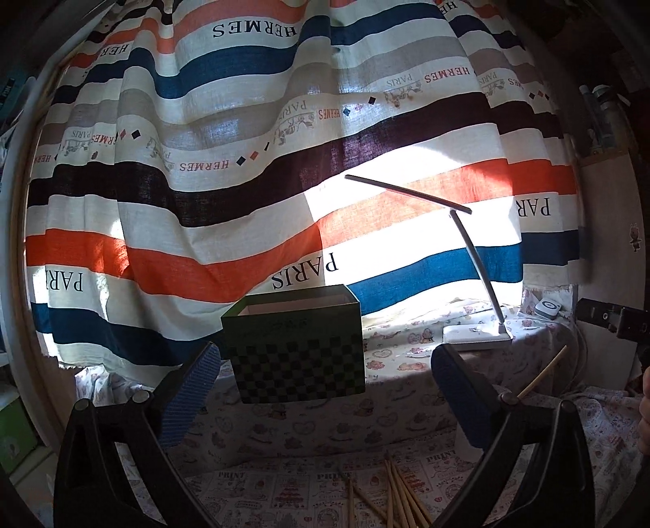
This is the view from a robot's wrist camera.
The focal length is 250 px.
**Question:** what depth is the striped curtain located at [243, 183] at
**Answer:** The camera is 14.3 inches from the striped curtain located at [243, 183].

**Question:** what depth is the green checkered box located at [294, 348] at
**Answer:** The camera is 11.7 inches from the green checkered box located at [294, 348].

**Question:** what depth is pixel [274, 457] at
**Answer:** The camera is 13.3 inches from pixel [274, 457].

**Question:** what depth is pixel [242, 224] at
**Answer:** The camera is 13.5 inches from pixel [242, 224].

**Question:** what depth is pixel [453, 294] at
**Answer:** The camera is 17.5 inches from pixel [453, 294].

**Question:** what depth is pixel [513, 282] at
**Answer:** The camera is 13.0 inches from pixel [513, 282].

